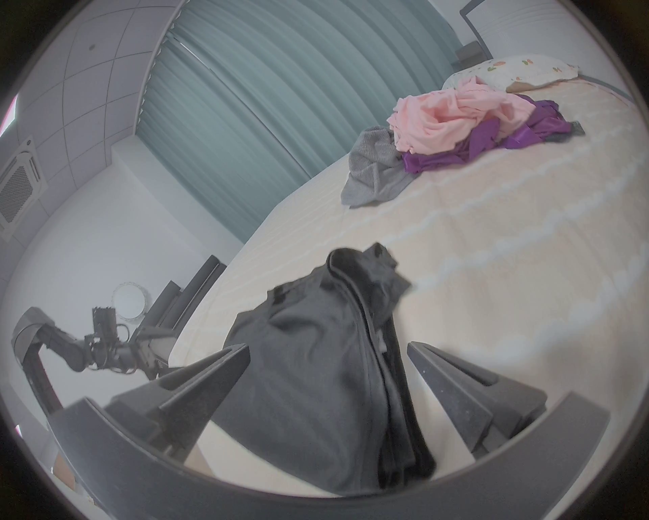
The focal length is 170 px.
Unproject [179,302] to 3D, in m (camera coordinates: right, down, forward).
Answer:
(-1.750, 0.508, 1.723)

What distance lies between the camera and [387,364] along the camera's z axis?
113 mm

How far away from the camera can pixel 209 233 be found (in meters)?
2.27

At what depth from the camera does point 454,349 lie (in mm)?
91

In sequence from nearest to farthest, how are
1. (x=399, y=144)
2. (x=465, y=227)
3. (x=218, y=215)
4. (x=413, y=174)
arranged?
(x=465, y=227) → (x=399, y=144) → (x=413, y=174) → (x=218, y=215)

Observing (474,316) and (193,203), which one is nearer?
(474,316)

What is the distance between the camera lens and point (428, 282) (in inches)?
5.47

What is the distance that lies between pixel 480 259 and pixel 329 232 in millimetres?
264

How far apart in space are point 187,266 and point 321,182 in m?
2.32

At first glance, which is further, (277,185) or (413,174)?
(277,185)

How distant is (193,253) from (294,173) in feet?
6.08

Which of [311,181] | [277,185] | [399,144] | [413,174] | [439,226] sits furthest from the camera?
[277,185]

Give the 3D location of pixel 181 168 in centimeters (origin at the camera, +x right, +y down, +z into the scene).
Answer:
(-197.7, -127.7, 183.1)

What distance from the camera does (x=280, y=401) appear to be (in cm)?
13.3

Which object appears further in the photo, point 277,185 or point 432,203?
point 277,185

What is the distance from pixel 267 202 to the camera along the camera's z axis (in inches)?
77.32

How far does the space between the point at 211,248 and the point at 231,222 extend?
0.47 meters

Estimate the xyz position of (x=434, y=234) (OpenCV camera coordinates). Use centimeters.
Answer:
(11.7, -2.8, 16.6)

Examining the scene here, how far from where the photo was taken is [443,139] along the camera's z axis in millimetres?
174

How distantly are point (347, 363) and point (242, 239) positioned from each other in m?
2.79

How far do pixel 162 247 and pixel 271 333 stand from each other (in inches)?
107.54

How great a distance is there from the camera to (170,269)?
1884 mm

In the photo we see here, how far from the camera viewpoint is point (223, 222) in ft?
7.94
